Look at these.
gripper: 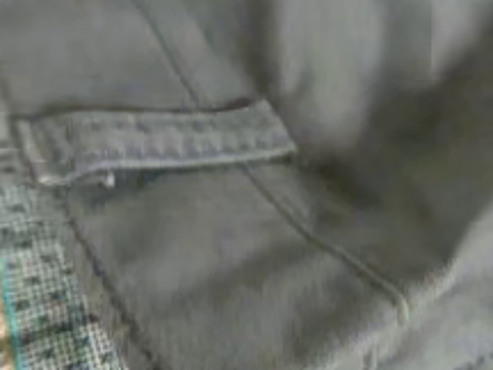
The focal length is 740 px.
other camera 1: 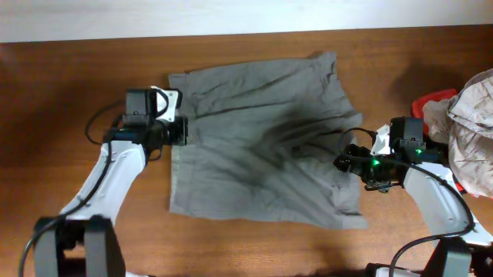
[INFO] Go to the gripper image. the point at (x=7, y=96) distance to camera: 0.187m
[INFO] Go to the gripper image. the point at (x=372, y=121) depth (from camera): 0.213m
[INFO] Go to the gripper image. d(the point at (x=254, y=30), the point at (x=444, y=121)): 0.059m
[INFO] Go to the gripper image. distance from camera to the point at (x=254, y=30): 0.207m
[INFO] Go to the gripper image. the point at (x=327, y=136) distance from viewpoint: 0.209m
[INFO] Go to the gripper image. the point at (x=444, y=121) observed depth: 0.213m
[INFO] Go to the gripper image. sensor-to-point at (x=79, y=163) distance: 0.187m
